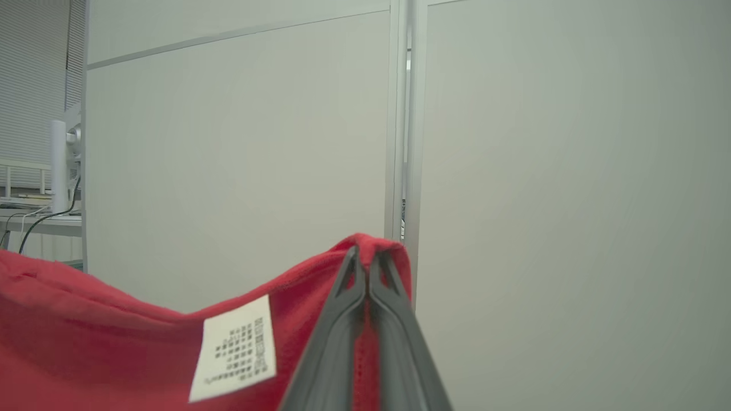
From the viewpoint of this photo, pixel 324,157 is 0.667 metres away.
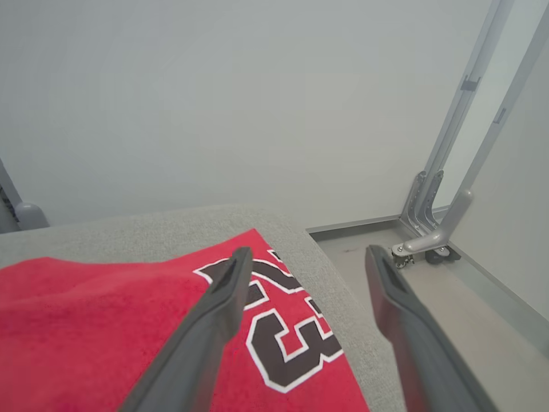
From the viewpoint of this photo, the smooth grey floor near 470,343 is 0.615 metres away.
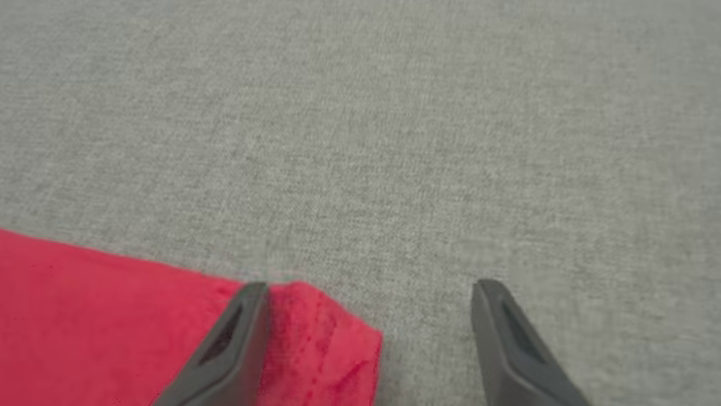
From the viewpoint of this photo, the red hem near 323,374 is 0.099 metres away.
